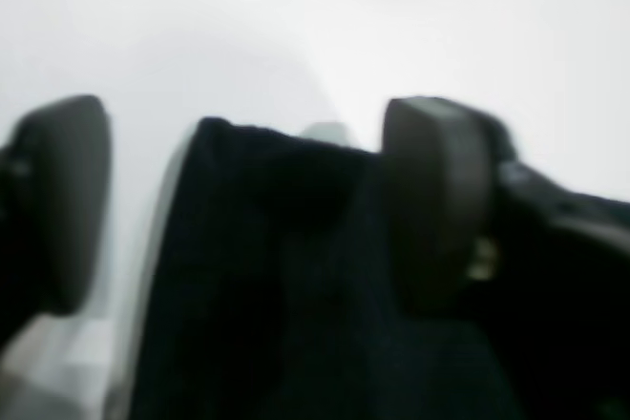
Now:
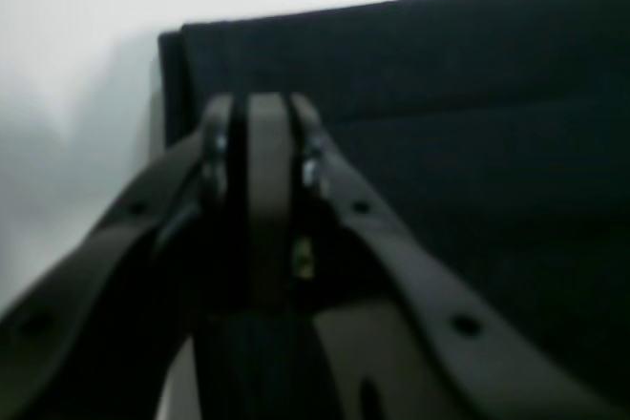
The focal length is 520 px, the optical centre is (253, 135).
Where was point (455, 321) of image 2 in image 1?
on the gripper
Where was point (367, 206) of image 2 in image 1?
on the gripper
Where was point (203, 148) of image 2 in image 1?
on the gripper
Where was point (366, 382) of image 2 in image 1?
on the gripper
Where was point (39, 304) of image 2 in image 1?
on the gripper
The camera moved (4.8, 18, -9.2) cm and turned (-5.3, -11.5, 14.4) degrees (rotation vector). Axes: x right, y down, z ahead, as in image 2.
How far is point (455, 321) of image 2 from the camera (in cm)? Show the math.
In image 1: it moves with the camera, so can't triangulate
Depth by eye: about 6.3 cm
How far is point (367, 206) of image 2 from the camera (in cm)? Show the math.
In image 1: it moves with the camera, so can't triangulate
Depth by eye: about 8.8 cm
